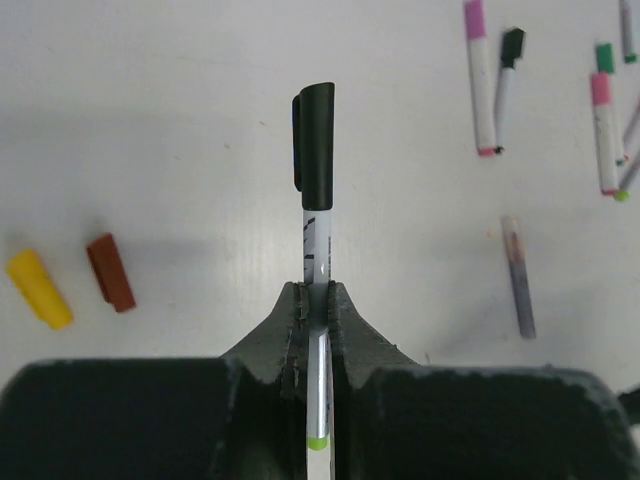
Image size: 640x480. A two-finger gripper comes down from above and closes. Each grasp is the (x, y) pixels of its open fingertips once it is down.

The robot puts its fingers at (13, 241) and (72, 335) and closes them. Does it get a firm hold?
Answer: Yes

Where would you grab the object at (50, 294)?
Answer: [[4, 243], [78, 334]]

